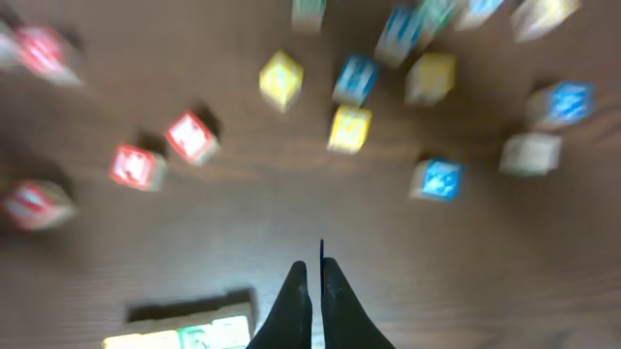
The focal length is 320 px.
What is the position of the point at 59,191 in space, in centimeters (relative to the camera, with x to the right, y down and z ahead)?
(-23.1, 1.7, 29.1)

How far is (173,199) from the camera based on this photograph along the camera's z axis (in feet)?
0.998

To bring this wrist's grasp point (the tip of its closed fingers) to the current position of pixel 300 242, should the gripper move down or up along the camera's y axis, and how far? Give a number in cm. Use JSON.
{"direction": "down", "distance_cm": 3.3}

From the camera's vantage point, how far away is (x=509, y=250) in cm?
31.9

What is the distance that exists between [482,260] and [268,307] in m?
0.220

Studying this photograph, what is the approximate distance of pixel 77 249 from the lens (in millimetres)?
297

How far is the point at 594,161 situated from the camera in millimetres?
330

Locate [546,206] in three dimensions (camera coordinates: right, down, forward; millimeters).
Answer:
(248, 35, 324)

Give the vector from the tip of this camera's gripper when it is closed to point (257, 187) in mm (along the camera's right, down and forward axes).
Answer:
(-49, -21, 214)

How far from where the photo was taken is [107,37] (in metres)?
0.311

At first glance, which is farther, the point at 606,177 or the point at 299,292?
the point at 606,177

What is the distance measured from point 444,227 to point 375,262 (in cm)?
7.9

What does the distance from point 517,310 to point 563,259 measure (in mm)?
72

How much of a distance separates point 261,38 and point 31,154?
0.820 feet

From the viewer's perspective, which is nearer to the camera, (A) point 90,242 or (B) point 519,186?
(A) point 90,242

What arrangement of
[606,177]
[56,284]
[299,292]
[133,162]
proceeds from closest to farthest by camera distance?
[299,292], [133,162], [56,284], [606,177]

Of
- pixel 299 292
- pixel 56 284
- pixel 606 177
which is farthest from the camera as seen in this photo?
pixel 606 177

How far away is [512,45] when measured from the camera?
13.12 inches

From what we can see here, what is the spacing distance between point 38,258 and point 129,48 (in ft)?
0.719

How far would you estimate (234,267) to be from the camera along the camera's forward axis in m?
0.303

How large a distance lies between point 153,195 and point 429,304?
11.46 inches

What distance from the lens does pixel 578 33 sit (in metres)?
0.339

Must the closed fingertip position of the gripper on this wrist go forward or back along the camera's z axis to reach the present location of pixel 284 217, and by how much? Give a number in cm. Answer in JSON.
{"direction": "forward", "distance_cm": 21.4}

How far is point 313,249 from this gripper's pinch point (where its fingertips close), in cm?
21.7

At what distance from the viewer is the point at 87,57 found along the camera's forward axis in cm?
30.8

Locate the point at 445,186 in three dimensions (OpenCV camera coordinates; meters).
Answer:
(0.127, 0.012, 0.288)

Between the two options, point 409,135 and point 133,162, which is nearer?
point 133,162
